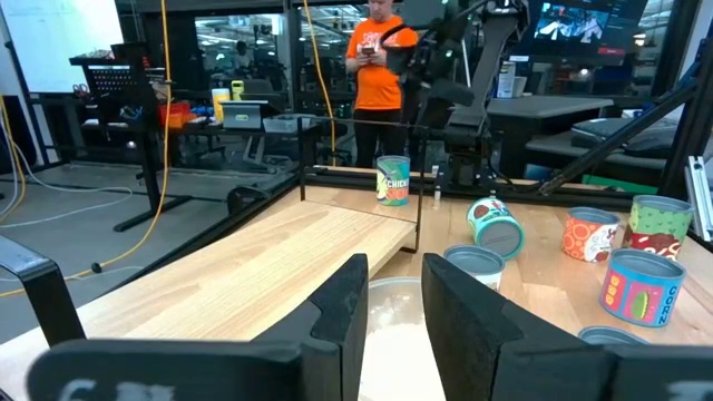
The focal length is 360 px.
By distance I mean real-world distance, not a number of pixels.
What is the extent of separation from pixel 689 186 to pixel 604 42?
0.651 metres

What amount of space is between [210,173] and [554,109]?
3.417m

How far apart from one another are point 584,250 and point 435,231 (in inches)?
8.25

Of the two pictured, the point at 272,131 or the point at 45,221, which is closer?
the point at 272,131

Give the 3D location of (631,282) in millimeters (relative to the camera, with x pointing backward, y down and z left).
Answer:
(-362, 79, -275)

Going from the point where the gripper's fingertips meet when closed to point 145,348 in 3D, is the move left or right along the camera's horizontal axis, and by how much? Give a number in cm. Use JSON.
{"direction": "left", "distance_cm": 3.1}

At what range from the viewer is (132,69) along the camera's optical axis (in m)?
1.997

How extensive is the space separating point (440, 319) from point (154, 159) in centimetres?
298.9

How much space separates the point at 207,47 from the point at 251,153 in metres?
1.190

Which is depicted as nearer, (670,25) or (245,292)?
(245,292)

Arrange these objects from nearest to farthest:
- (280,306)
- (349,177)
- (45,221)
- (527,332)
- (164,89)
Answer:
(527,332) → (280,306) → (349,177) → (164,89) → (45,221)

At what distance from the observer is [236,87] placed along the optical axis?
7.514 feet

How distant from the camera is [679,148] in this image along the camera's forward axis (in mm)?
611

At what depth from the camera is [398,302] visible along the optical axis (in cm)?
37.4

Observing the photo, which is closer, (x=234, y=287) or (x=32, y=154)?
(x=234, y=287)

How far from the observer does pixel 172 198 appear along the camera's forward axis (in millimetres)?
3127

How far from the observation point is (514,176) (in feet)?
3.361

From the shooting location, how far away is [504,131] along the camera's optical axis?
101.0cm

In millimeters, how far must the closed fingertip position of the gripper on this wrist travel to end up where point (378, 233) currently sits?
360

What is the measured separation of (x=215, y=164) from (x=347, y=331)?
391.2 cm

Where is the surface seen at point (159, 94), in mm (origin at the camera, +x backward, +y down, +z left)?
(-2166, -668, 1210)

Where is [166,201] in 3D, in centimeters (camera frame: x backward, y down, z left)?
(-306.8, -3.0, 165.3)

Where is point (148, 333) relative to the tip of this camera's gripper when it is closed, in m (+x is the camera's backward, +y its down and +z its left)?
(-0.179, 0.085, 0.181)

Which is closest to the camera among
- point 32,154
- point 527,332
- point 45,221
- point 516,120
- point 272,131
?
point 527,332

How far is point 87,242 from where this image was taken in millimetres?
2395

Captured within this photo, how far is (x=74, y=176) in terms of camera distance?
367.0 cm

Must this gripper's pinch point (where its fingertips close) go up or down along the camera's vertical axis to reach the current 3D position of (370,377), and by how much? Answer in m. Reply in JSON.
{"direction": "down", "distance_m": 0.121}
